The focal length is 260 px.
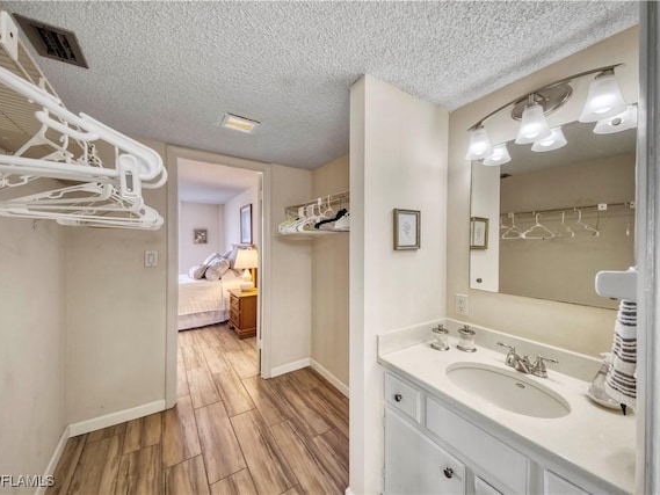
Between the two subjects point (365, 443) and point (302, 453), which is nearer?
point (365, 443)

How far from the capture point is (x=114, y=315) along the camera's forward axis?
209cm

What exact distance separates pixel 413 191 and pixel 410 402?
1.06 m

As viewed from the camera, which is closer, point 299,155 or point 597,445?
point 597,445

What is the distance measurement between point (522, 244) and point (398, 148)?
81 cm

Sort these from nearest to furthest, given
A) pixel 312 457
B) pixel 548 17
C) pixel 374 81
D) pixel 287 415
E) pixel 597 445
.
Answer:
pixel 597 445
pixel 548 17
pixel 374 81
pixel 312 457
pixel 287 415

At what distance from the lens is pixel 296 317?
9.37ft

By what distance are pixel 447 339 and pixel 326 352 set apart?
1529 millimetres

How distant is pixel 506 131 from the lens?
1329 millimetres

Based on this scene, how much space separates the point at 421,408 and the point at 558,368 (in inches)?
25.2

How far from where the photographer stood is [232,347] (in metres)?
3.47

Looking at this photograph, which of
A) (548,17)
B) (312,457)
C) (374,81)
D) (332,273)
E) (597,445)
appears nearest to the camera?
(597,445)

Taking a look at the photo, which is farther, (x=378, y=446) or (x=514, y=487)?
(x=378, y=446)

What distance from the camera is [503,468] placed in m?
0.85

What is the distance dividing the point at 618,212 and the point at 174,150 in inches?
109

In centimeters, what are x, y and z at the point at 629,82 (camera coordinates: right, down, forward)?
(118, -65, 94)

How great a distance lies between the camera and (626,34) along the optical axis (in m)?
0.95

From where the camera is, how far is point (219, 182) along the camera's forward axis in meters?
4.37

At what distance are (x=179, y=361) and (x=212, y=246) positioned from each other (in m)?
3.96

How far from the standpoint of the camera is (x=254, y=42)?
42.4 inches

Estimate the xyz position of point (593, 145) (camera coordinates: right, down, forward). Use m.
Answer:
(1.15, -0.44, 1.05)

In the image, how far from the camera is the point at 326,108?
1582 millimetres

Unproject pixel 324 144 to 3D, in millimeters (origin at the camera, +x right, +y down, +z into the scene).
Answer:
(-33, -845, 2134)
